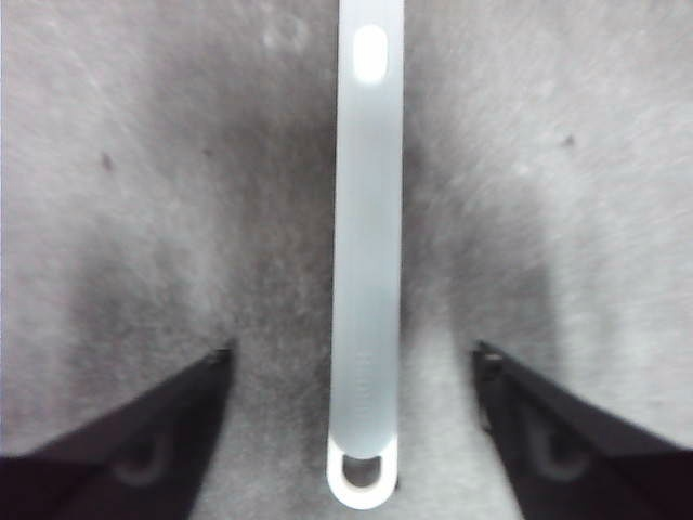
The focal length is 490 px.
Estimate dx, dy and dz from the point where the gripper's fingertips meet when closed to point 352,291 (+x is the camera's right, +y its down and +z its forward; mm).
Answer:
(-1, -18, 12)

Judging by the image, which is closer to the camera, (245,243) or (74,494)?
(74,494)

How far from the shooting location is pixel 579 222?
0.527 feet

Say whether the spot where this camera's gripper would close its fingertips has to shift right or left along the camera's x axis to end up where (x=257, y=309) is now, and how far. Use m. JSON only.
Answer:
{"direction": "left", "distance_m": 0.028}

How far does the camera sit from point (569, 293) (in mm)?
156

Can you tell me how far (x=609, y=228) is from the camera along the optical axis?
0.162 m

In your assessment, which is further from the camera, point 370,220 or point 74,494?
point 370,220

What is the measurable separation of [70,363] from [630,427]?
13.3 cm

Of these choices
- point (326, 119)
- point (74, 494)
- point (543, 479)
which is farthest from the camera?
point (326, 119)

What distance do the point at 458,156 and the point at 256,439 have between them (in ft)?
0.345

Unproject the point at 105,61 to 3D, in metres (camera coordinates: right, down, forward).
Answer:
(-0.074, -0.059, 0.147)

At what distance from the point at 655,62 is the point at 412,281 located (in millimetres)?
120

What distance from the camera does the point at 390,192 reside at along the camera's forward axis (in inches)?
5.61

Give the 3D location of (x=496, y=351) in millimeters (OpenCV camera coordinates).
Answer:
(36, 23, 126)

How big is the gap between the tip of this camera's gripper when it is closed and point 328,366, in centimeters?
1.2

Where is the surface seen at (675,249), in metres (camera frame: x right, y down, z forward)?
(0.106, -0.004, 0.164)

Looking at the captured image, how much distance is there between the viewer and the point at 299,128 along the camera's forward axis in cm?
15.2

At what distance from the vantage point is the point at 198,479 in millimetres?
110

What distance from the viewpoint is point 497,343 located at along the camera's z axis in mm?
150

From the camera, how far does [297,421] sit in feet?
0.454

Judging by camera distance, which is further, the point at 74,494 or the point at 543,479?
the point at 543,479

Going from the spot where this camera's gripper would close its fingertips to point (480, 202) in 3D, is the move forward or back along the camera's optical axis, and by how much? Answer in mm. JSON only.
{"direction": "forward", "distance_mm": 24}

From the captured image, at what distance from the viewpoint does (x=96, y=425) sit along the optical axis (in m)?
0.089

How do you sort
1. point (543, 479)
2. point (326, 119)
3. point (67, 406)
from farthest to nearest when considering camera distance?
point (326, 119), point (67, 406), point (543, 479)

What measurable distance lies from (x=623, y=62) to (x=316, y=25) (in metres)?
0.107

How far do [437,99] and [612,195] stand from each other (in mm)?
66

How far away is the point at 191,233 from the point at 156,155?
0.083 ft
